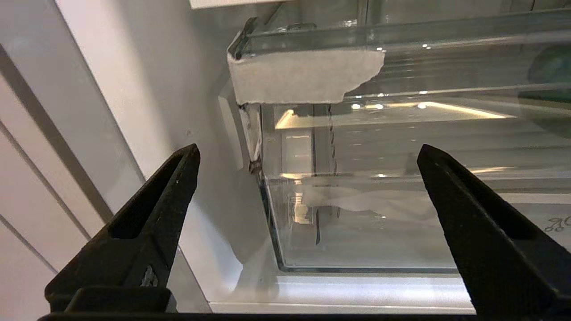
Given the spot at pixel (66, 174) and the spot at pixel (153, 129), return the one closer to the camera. The spot at pixel (153, 129), it seems.
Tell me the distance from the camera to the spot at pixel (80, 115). Approximately 14.2 centimeters.
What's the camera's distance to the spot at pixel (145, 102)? Around 13.7 centimeters.
